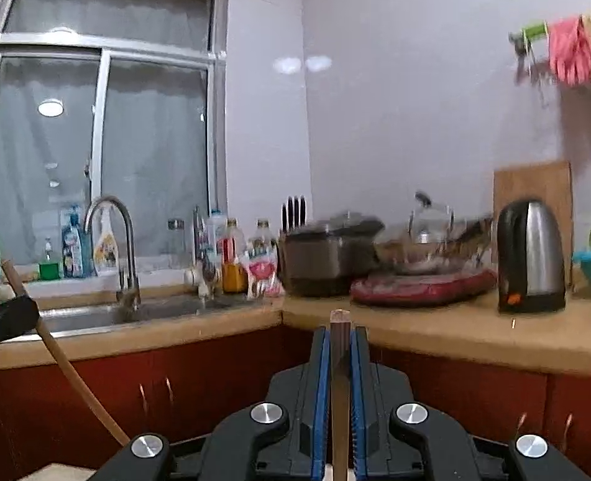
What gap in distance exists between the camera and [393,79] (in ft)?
4.51

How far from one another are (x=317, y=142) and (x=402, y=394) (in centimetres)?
176.4

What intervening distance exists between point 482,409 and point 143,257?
136.0 cm

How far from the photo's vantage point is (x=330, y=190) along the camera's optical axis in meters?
1.70

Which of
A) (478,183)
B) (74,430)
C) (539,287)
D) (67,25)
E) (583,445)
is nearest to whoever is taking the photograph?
(583,445)

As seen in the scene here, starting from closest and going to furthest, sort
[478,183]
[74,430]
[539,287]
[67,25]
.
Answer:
[539,287]
[74,430]
[478,183]
[67,25]

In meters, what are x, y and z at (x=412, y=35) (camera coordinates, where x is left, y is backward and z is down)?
(-0.428, -1.276, -0.790)

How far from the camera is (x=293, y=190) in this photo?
1768mm

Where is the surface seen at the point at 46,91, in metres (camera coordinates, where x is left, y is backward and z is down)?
(1.100, -1.316, -0.632)

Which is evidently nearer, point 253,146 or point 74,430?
point 74,430

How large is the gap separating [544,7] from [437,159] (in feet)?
2.15

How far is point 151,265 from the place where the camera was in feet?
4.82

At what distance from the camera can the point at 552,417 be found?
0.44m

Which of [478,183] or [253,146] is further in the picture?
[253,146]

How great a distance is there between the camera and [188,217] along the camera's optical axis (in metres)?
1.55

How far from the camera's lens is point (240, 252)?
4.539 ft

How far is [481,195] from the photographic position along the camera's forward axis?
110.3 centimetres

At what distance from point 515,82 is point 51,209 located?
1734 mm

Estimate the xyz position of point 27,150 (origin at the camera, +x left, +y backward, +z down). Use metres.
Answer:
(1.131, -1.286, -0.367)

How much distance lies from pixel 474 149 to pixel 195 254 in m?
1.07

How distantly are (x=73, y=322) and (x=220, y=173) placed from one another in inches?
36.08

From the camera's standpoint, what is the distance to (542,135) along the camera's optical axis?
912 mm

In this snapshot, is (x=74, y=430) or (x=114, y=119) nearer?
(x=74, y=430)
